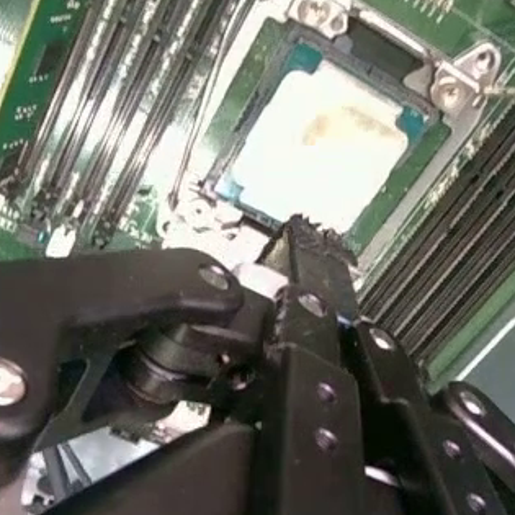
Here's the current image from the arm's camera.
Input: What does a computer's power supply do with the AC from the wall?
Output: It converts it to the low-voltage DC that the components need.
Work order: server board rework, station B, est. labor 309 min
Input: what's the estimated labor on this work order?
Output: The estimated labor is 309 minutes.
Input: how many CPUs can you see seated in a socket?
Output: There is one CPU in a socket.
Input: gripper aperture needed for the cpu at (314, 156)? Reply in plain English.
Output: The width across the cpu at (314, 156) works out to 43 mm.
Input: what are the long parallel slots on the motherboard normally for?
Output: Holding memory modules
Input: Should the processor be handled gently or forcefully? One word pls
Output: Gently
